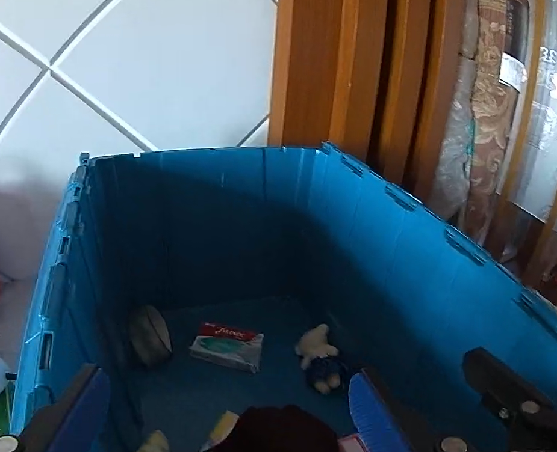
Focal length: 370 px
Prompt: Which is closer: the spot at pixel (314, 60), the spot at pixel (471, 73)?
Response: spot at pixel (314, 60)

Prompt: At what distance from the camera does the spot at pixel (328, 7) appear (m)? Number only.
Response: 0.636

Prompt: Estimate depth: the spot at pixel (156, 252). Give it in m. Number only.
Response: 0.578

Prompt: depth of the spot at pixel (112, 321)
Give it in m. Number only.
Response: 0.393

